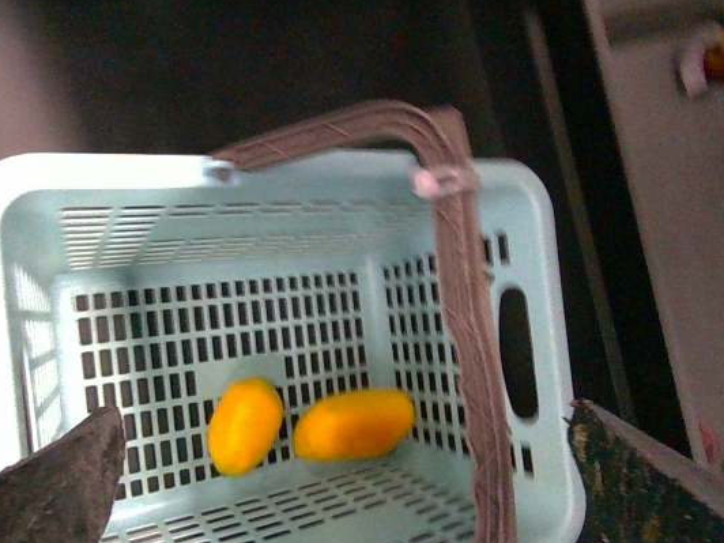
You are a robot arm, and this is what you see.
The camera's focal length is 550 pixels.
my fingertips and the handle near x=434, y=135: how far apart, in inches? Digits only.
6.6
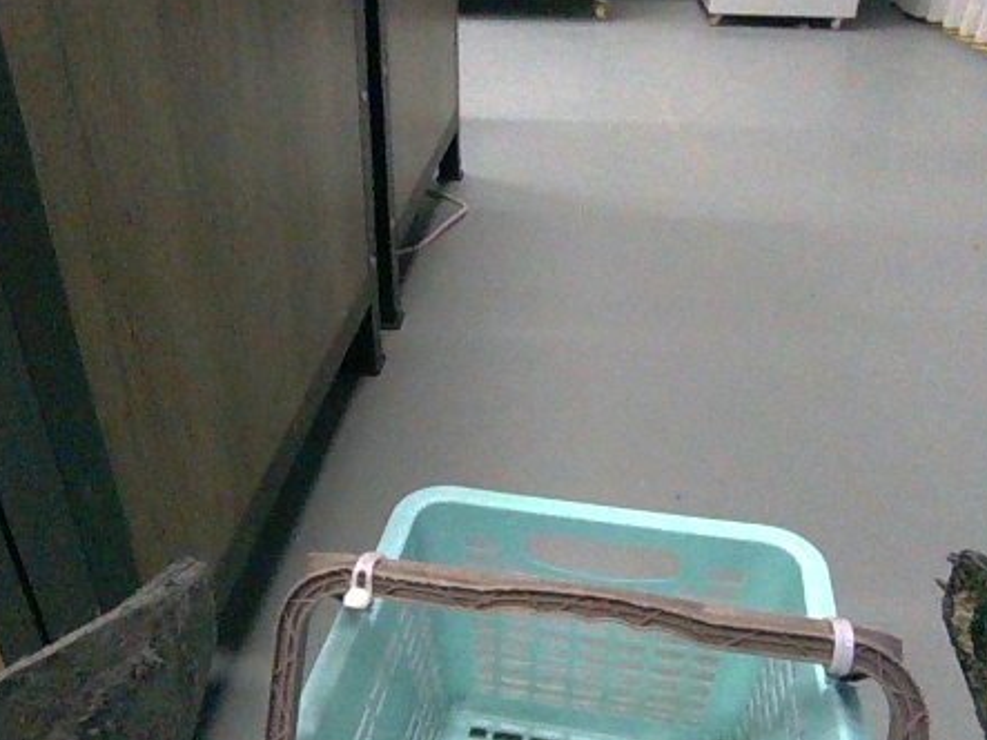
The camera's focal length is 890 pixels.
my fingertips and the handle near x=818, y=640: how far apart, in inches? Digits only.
11.8
